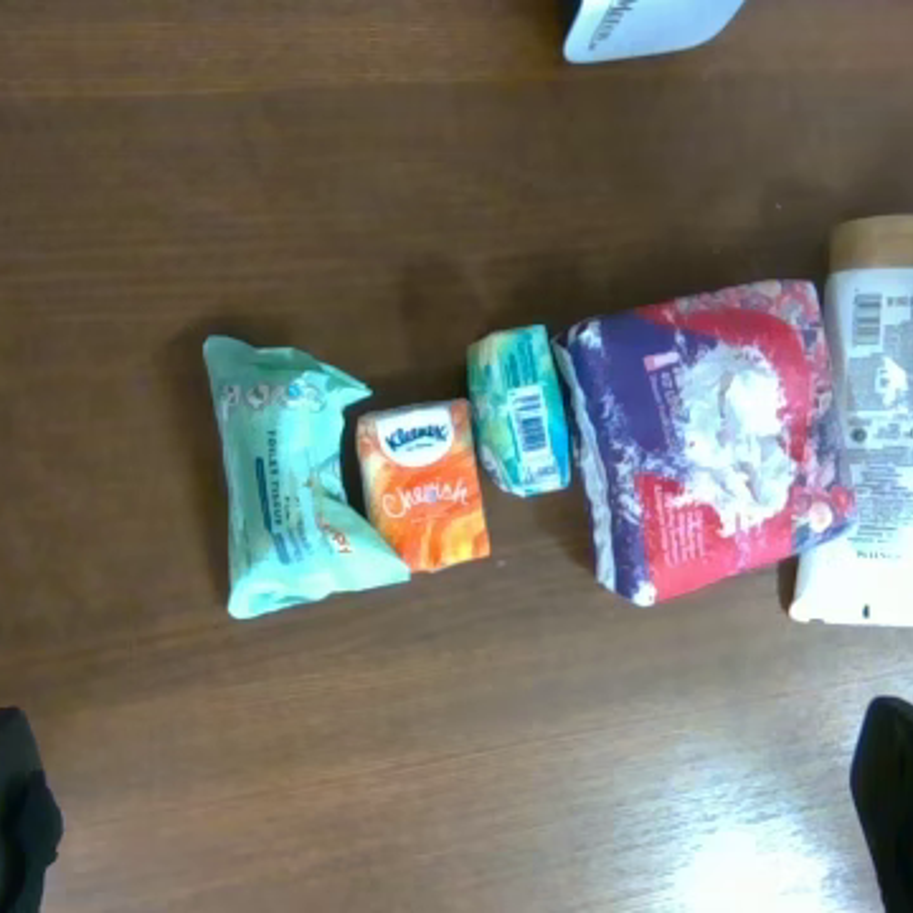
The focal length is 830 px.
Taken left-right from the claw, the orange box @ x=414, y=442 is located 18 mm left.
Measured along the approach axis, the fingertips are short of the white tube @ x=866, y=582 by 291 mm.
The side-to-side move that centers the gripper on the white tube is 218 mm right.
In the gripper's forward direction, the gap from the tips to the orange box measures 277 mm.
